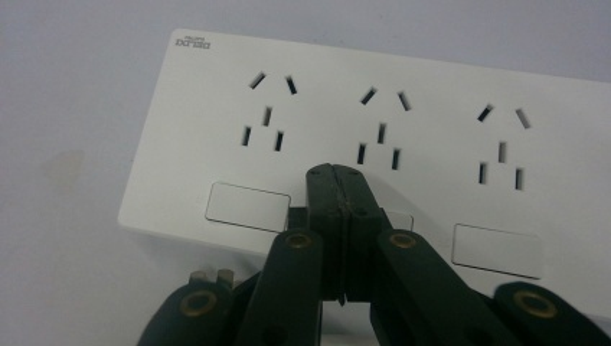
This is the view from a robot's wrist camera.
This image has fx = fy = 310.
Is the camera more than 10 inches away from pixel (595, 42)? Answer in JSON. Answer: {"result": false}
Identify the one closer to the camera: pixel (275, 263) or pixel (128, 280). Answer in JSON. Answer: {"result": "pixel (275, 263)"}
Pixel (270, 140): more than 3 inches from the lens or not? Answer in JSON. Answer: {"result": true}
